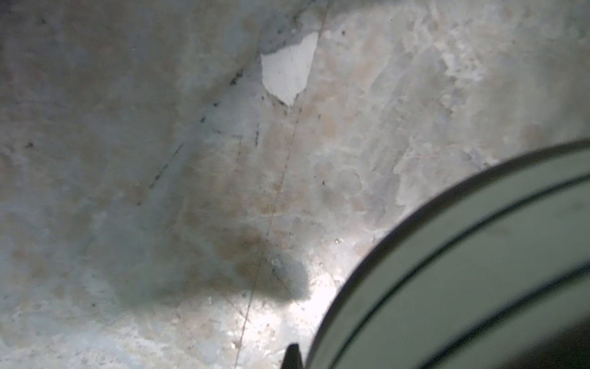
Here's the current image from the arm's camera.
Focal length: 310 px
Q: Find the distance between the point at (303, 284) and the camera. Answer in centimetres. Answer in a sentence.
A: The range from the camera to the point at (303, 284) is 11.0 centimetres.
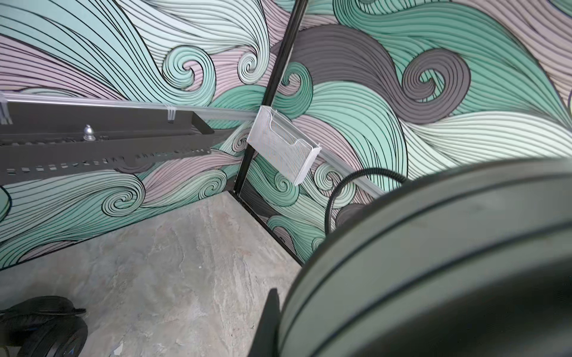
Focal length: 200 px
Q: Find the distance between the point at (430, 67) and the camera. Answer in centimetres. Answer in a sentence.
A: The range from the camera to the point at (430, 67) is 51.8 centimetres.
